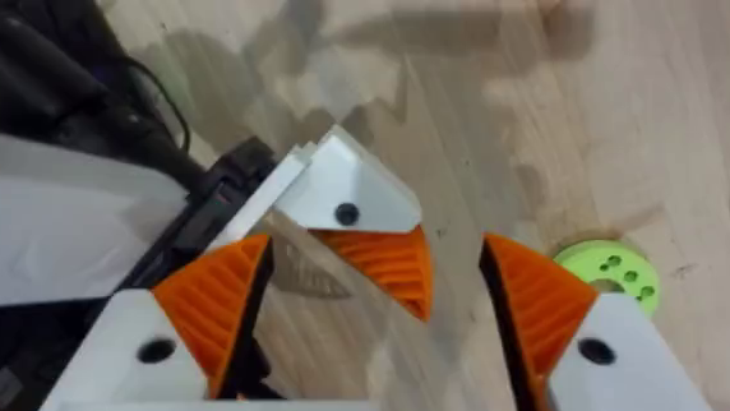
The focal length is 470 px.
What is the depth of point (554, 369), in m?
0.110
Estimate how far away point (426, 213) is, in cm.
37.5
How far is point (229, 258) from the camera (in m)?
0.160
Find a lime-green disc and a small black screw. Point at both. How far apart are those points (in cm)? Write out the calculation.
Lime-green disc: pixel (604, 262), depth ~ 35.2 cm
Small black screw: pixel (592, 346), depth ~ 11.9 cm
Difference across the image ~ 12.3 cm
Depth difference = 35.2 - 11.9 = 23.3 cm
Distance = sqrt(difference across the image**2 + depth difference**2) = sqrt(12.3**2 + 23.3**2) = 26.3 cm
